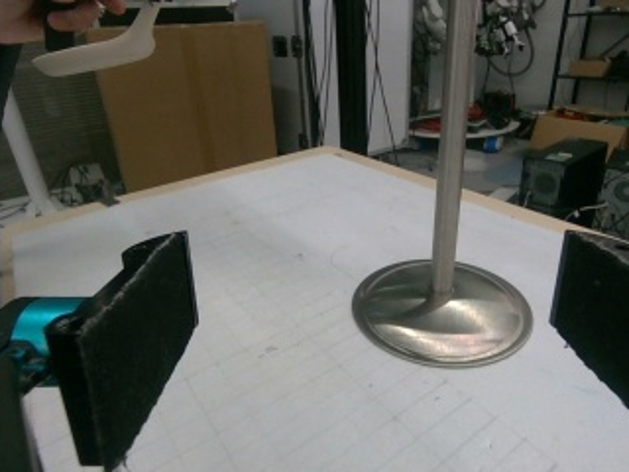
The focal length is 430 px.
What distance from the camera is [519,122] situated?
10.017 ft

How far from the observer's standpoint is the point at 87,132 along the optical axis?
8.248 ft

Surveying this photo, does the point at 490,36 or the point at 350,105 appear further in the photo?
the point at 490,36

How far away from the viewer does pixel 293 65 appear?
7.805 ft

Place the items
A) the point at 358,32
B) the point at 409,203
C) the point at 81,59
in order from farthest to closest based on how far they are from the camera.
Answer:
the point at 358,32
the point at 409,203
the point at 81,59

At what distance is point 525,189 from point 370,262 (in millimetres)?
1458

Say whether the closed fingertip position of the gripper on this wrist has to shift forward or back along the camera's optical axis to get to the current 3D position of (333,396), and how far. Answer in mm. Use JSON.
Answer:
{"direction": "forward", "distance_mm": 173}

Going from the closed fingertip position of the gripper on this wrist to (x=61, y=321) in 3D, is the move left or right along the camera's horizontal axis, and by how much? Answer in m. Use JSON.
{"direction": "left", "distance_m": 0.049}

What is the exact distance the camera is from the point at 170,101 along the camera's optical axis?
198.1 centimetres

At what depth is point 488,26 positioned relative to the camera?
295.9 cm

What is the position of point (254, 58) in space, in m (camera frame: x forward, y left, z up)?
(2.109, 0.294, 0.877)

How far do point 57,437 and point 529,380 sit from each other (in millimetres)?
308

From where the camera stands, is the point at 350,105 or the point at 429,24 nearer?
the point at 350,105

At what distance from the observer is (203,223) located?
55.1 centimetres

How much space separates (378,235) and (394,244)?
0.03 meters

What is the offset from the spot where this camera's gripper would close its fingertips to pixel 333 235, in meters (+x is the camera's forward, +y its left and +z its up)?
(0.386, -0.010, 0.008)

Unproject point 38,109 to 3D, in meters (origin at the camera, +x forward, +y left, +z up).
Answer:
(2.357, 1.502, 0.691)

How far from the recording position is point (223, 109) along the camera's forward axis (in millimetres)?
2115

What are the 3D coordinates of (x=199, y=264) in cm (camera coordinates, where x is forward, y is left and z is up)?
(45.8, 12.2, -3.0)

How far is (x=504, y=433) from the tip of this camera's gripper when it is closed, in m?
0.20

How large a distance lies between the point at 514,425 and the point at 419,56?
3.26 meters

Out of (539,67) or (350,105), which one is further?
(539,67)

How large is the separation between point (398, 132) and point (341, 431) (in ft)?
8.85

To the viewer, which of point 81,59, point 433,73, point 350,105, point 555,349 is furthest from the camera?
point 433,73

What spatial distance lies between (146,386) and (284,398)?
0.23 meters

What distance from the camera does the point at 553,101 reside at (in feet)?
9.76

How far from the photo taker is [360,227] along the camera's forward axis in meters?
0.51
